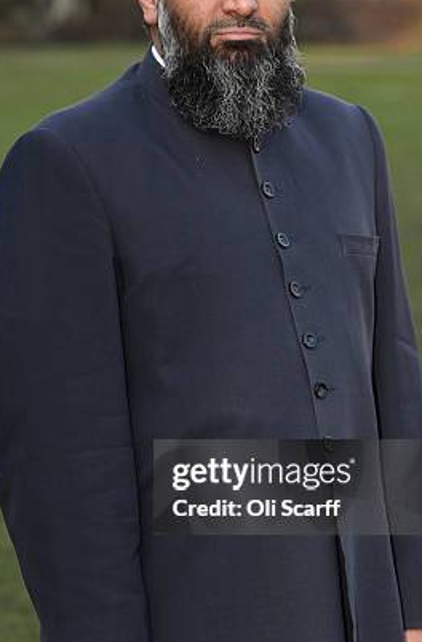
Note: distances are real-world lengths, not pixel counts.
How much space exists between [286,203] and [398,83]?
28236 mm

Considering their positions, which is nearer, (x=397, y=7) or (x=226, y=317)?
(x=226, y=317)

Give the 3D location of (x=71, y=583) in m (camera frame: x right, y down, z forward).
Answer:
(-0.21, 0.40, 2.70)

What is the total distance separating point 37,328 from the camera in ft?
8.81

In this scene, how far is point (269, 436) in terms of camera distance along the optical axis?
2780 mm

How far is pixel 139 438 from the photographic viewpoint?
2765 millimetres

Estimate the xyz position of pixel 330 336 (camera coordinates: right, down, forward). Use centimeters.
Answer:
(19, 2, 285)

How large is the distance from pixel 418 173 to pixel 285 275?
16074mm

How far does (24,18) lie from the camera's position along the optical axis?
161 feet

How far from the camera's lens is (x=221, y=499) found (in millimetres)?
2818

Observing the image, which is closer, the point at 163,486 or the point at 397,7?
the point at 163,486

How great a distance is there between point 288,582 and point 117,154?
0.72 m

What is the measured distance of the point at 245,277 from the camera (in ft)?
9.19

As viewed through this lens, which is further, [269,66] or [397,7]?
[397,7]

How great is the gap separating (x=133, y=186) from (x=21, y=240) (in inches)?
8.1

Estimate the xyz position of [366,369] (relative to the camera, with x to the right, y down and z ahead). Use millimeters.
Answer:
(257, 80, 2950)

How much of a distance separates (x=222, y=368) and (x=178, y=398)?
0.27 feet

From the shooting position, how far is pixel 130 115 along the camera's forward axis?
9.54 feet

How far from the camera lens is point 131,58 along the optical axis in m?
38.1

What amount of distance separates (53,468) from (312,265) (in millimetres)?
533

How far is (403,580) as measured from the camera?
3.02m
